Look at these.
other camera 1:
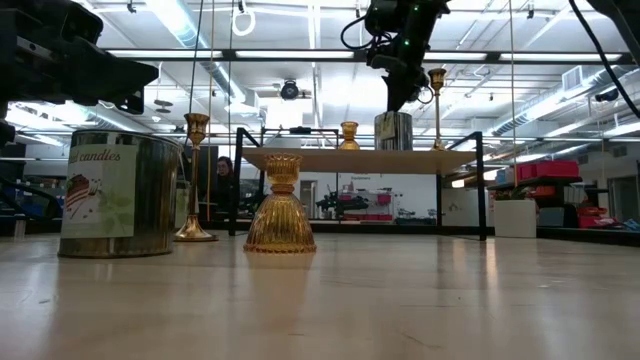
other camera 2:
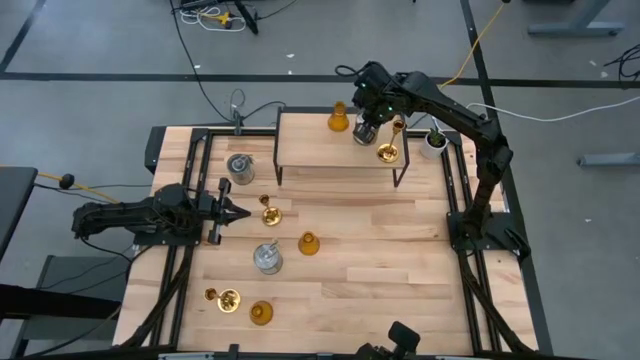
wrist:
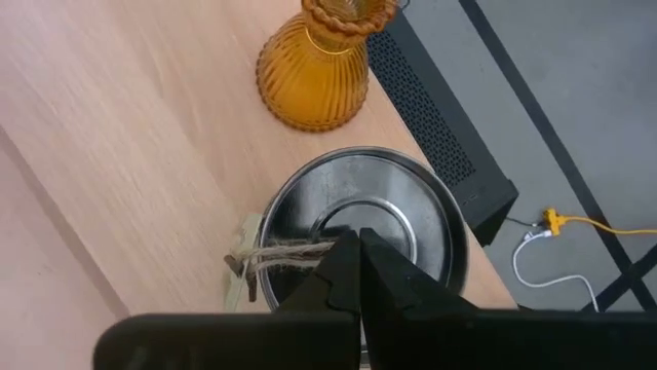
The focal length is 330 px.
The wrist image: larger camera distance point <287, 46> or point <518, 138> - Point <518, 138>
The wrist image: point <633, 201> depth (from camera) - 142.7 cm
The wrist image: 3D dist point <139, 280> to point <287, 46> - 14.8 cm
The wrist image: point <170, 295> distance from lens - 18.4 cm
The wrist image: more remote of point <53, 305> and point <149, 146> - Point <53, 305>
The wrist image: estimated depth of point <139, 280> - 18.2 cm
